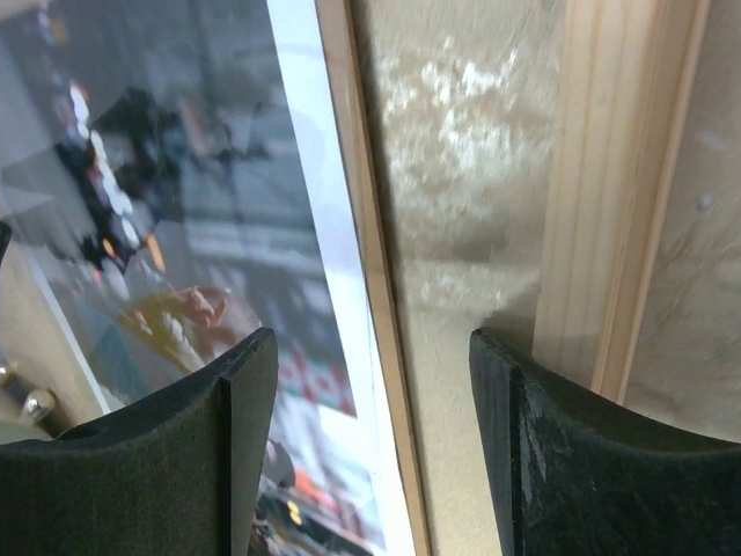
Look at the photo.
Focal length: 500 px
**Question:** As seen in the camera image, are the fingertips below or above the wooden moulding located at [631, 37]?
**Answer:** Below

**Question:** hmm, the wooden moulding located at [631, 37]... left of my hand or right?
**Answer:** Right

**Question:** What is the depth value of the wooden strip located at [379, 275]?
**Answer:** Approximately 160 mm

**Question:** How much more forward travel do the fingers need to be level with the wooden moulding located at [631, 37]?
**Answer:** Approximately 9 mm

